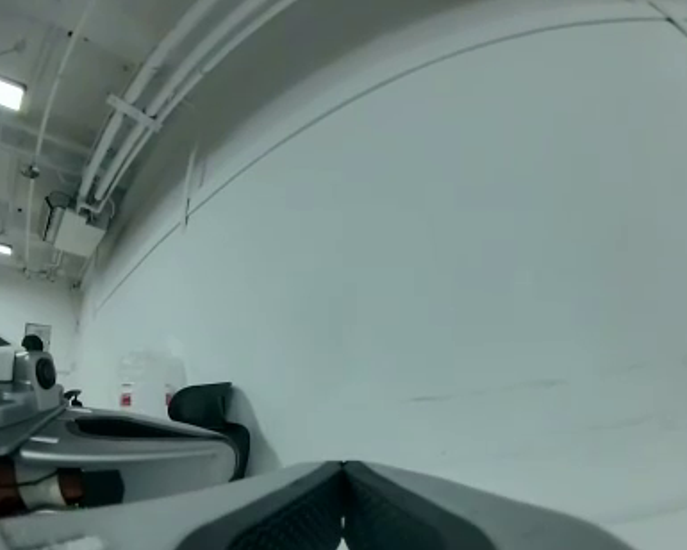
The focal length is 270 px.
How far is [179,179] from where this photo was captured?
6.029ft

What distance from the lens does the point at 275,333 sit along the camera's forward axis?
86.2 centimetres

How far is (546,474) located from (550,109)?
0.918 m

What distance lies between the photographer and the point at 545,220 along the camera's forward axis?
548mm

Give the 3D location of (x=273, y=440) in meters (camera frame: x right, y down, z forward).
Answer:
(-0.227, 0.522, 0.744)

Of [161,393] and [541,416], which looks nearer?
[541,416]

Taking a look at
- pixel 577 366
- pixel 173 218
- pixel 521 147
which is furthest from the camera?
pixel 173 218

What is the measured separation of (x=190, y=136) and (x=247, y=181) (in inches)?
54.91

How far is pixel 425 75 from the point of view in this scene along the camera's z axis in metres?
0.877

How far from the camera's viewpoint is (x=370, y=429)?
0.608m

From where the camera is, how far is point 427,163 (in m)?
0.759

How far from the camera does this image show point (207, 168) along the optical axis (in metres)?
1.595

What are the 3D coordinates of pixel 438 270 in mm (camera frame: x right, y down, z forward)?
(233, -15, 650)

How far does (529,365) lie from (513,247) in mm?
269

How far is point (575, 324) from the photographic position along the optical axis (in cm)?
45.2

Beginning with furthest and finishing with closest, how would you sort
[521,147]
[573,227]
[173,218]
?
[173,218], [521,147], [573,227]

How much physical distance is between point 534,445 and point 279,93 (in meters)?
1.849

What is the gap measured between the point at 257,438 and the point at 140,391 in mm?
631

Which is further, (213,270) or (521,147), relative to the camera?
(213,270)

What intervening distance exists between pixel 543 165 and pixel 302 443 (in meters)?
1.008

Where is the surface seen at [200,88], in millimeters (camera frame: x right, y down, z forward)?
(-1402, -1918, 2335)

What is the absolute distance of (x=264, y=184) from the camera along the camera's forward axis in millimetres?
1146
